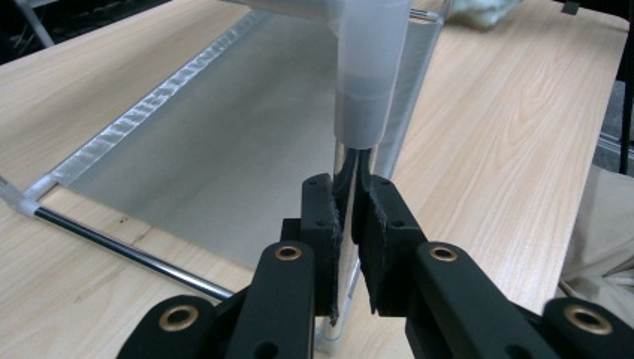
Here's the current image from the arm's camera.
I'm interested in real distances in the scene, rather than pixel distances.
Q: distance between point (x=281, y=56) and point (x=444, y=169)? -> 24.9 centimeters
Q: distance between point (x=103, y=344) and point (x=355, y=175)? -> 20.9 centimeters
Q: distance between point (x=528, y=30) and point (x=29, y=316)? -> 64.2 centimeters
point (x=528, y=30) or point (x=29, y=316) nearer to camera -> point (x=29, y=316)
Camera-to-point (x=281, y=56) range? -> 41.5 centimeters
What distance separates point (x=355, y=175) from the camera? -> 9.0 centimeters
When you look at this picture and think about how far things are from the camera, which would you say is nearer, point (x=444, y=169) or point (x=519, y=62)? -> point (x=444, y=169)
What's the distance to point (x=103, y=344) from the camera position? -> 20.1 centimeters
